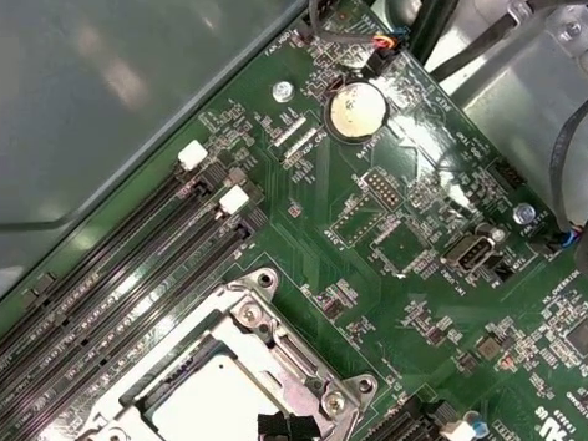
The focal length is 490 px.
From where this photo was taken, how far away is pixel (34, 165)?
Along the camera's viewing axis, pixel (34, 165) is 11.5cm out.
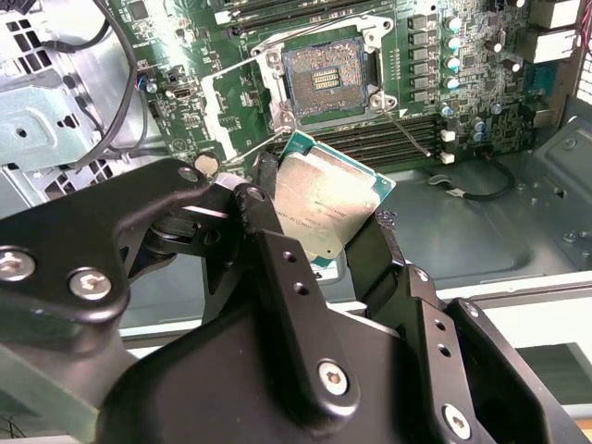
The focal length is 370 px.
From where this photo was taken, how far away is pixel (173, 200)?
Along the camera's viewing axis, pixel (173, 200) is 9.6cm out.
